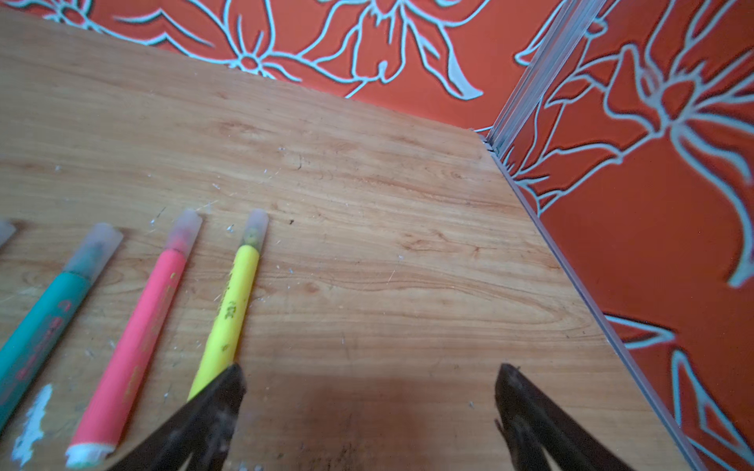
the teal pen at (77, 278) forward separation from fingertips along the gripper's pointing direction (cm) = 5.7
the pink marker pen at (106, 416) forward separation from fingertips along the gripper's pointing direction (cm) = 0.6
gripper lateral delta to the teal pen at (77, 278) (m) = 0.158 left
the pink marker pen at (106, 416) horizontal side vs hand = left
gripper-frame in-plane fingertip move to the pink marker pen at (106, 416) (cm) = 11.1 left, 3.0 down
